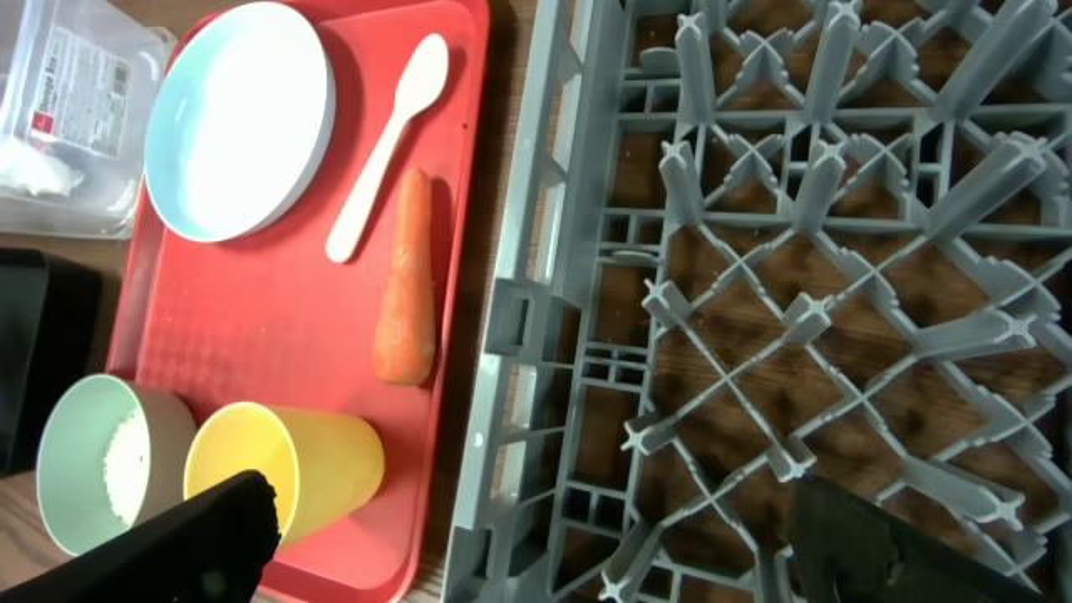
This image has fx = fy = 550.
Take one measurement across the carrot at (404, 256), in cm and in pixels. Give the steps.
Real size: about 12.6 cm
Edges: (404, 176), (404, 384)
Apparent size = 384 - 176 = 208 px
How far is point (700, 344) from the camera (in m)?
0.258
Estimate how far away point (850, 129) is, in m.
0.255
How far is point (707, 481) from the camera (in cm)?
25.0
